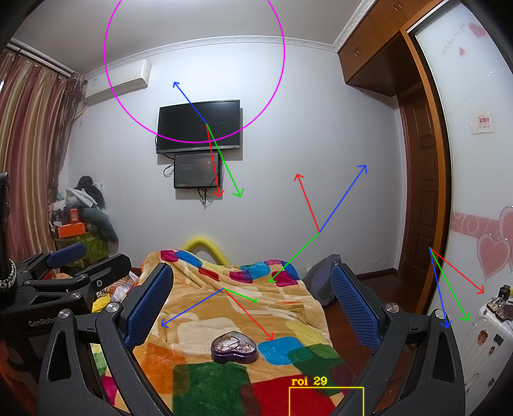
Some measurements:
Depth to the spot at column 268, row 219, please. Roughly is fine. Approximately 165cm.
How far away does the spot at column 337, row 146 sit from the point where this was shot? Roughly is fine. Its depth is about 159cm.
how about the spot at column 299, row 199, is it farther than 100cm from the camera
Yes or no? Yes.
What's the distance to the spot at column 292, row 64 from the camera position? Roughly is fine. Close to 149cm.
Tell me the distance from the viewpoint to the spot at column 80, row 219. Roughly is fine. 125cm.
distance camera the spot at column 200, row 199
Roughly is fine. Around 162cm.
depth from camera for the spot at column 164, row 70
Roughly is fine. Roughly 146cm from the viewpoint.
